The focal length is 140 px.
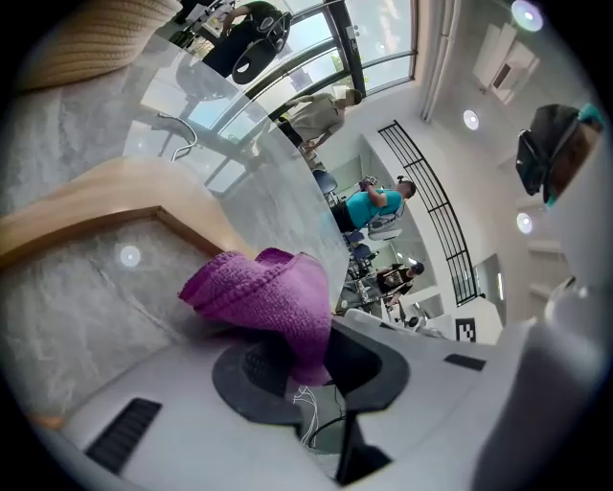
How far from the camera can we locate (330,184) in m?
1.938

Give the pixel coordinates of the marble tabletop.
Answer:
[68,306]

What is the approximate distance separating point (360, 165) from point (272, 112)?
147.98 inches

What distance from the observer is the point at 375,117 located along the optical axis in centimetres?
330.7

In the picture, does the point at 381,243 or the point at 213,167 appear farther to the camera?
the point at 381,243

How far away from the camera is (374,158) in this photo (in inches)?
165.81

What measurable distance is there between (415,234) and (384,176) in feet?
6.992

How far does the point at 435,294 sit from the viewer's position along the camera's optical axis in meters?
3.445

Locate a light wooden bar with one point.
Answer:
(124, 197)

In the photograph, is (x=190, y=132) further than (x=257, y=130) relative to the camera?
No

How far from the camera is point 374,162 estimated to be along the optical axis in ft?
14.333

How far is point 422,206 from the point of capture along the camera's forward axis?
353.8 cm

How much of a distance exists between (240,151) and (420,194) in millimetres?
5067

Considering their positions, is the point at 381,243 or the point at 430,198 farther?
the point at 381,243

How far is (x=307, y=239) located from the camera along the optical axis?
0.322m

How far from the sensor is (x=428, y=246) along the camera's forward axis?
3.548 m

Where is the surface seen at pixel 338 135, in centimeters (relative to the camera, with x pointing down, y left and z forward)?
(-333.3, -100.2, 372.5)

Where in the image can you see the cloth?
(262, 292)

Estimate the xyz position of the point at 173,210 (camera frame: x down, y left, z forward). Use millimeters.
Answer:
(-27, 102, 87)

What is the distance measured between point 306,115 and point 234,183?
182.0 centimetres
